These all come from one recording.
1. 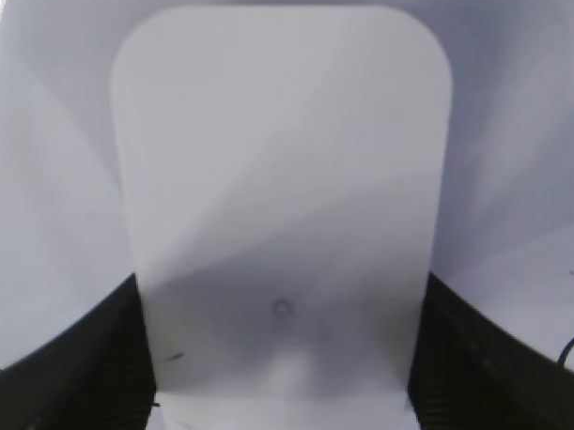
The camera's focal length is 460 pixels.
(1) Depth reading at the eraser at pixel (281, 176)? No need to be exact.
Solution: 0.09 m.
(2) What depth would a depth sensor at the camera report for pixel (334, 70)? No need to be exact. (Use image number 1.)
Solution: 0.08 m.
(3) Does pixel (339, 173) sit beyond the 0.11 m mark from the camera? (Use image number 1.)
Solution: Nope.
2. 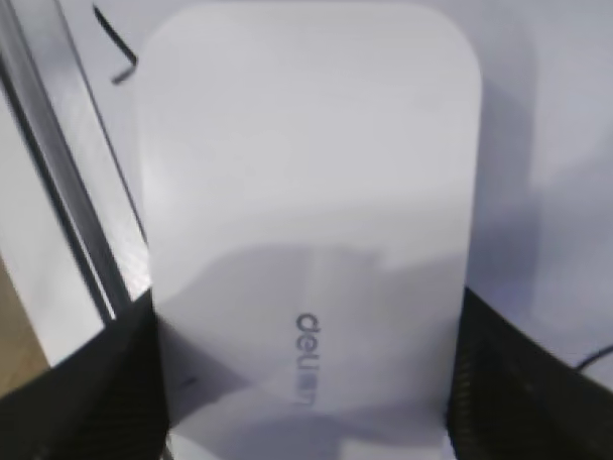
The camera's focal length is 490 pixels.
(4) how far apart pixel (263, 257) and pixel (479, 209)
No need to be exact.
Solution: 0.06 m.
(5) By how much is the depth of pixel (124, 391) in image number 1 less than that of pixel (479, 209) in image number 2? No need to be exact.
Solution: 0.04 m.
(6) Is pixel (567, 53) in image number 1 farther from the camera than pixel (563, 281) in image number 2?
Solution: Nope.
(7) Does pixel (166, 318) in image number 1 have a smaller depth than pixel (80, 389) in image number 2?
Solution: Nope.
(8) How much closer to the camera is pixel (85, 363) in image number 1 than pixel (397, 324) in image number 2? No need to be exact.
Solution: 0.02 m.
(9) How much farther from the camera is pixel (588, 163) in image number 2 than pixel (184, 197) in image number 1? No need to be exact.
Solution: 0.03 m.
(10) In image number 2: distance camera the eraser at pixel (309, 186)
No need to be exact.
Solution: 0.09 m.
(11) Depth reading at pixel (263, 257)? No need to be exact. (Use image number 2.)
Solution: 0.09 m.
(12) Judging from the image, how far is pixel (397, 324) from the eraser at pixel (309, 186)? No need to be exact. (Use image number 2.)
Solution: 0.03 m.
